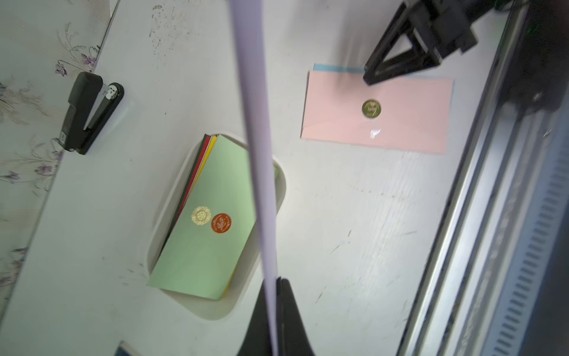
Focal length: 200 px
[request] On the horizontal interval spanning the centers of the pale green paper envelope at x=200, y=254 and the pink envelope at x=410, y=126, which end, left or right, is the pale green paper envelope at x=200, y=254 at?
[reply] Left
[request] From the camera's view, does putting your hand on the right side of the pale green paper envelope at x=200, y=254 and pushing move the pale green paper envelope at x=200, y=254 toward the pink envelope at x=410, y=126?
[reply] No
